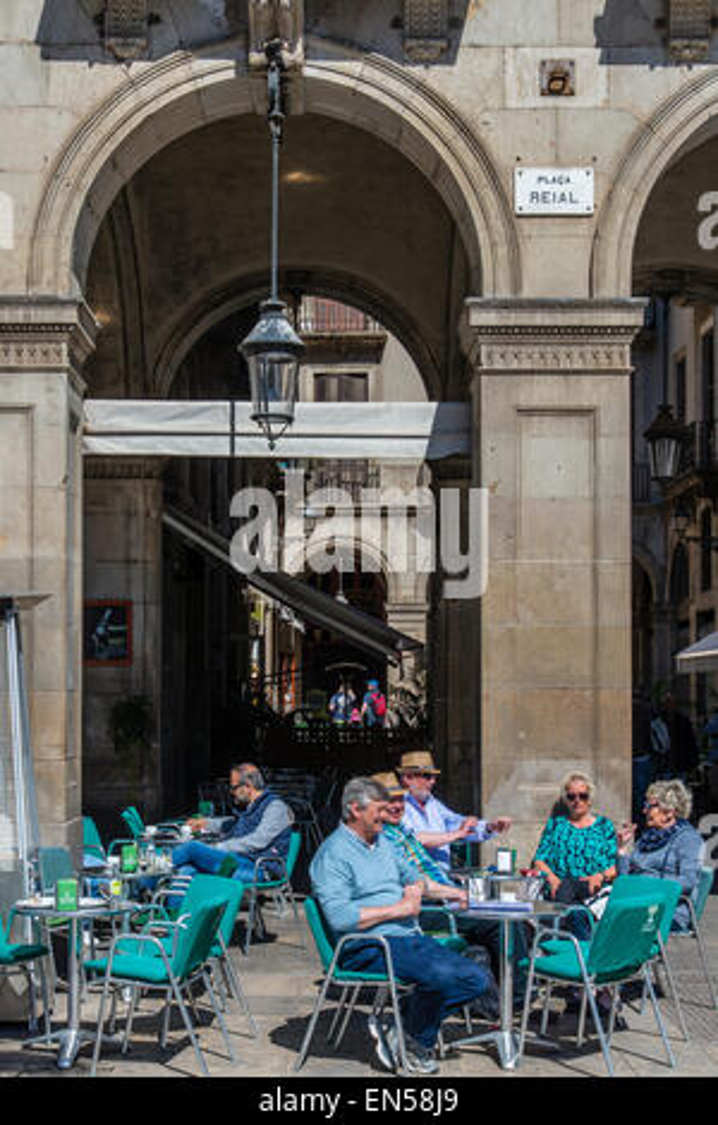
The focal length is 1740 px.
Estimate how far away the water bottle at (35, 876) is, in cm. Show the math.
Opposite edges: (36, 854), (36, 895)
True size ≈ 20.7 cm
Apparent size = 895 − 854 = 41 px
Depth = focal length × true size ÷ apparent size = 1740 × 20.7 ÷ 41 = 878.5 cm
